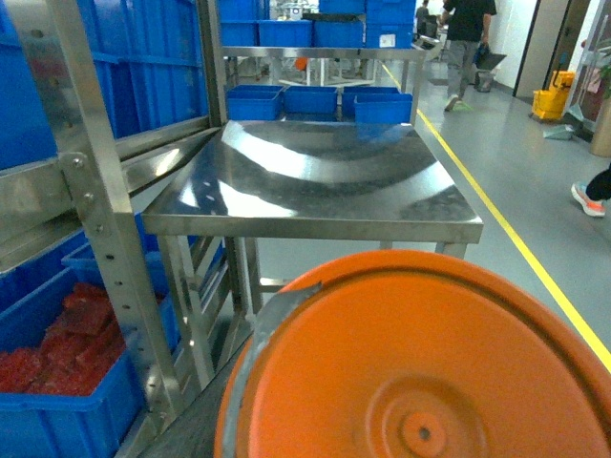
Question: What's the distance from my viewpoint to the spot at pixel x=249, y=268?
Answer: About 137.2 cm from the camera.

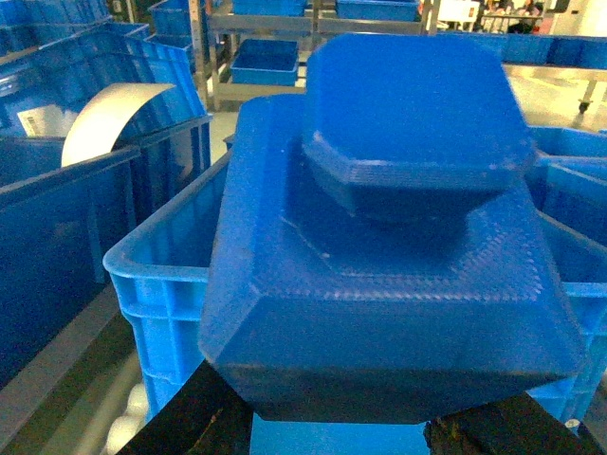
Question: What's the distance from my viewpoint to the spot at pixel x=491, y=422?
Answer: About 6.6 cm from the camera.

